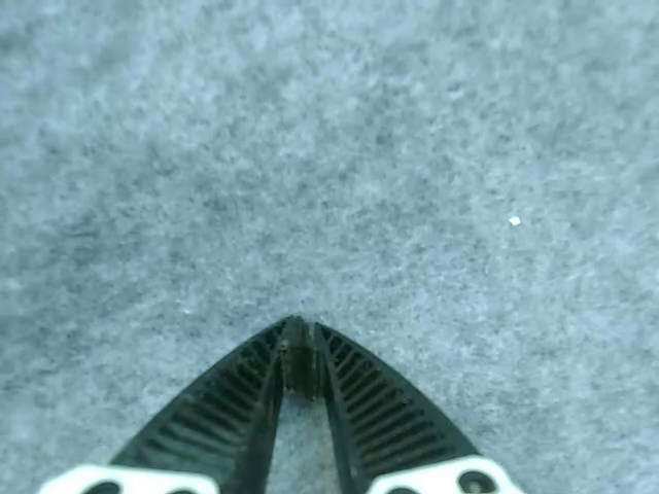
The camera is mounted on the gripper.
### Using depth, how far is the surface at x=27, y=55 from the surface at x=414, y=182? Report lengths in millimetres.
96

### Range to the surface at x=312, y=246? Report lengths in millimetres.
117

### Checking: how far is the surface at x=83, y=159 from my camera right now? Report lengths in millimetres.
112

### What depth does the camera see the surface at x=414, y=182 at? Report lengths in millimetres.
113

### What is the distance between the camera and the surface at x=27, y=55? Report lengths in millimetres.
109

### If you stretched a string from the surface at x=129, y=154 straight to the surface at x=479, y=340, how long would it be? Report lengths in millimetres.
99

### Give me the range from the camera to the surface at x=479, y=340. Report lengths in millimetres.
121

